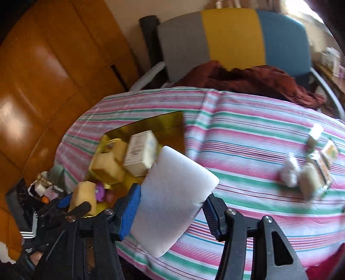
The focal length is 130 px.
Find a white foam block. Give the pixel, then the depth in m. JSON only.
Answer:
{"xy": [172, 197], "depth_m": 0.102}

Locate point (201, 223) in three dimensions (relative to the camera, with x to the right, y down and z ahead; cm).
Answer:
(5.6, 12.9, 20.4)

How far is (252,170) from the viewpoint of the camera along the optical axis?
0.749ft

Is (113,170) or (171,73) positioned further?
(171,73)

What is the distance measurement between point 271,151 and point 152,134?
292mm

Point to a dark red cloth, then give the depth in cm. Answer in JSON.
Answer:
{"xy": [247, 79], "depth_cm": 39.9}

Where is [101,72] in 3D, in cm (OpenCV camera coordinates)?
(-60.8, -69.8, 91.2)

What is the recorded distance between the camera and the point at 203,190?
96 mm

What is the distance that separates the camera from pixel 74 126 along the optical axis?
0.738 metres

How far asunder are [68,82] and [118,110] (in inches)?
24.53

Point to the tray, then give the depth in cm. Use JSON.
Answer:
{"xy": [168, 122], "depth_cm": 35.3}

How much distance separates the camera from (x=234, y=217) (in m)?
0.066

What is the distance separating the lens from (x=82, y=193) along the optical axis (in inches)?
7.80

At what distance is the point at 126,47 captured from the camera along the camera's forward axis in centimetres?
104.6

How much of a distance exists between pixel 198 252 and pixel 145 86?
2.902 ft

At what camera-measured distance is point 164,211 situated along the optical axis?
0.105m

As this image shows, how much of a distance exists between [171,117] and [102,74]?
1036mm

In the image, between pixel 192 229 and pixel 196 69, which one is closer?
pixel 192 229

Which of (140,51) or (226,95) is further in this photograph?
(140,51)

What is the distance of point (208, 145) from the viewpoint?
0.300m
